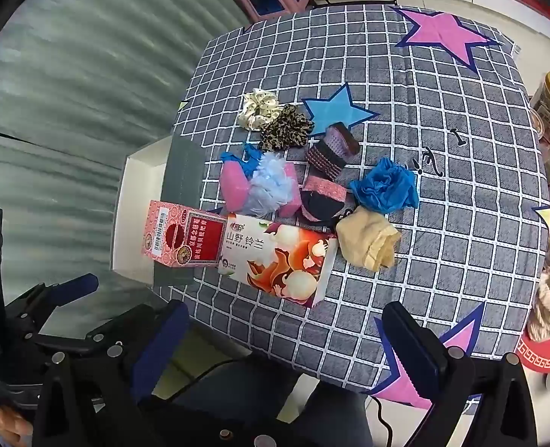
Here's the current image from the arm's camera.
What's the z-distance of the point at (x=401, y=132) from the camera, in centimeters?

The depth is 29 centimeters.

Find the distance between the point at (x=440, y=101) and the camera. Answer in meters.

0.26 meters, roughly.

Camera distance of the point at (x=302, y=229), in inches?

About 11 inches from the camera.

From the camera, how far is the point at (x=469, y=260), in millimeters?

The depth is 227 millimeters.

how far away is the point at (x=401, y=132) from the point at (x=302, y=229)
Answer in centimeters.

roughly 21 centimeters

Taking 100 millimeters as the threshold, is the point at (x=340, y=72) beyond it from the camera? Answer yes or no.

Yes.

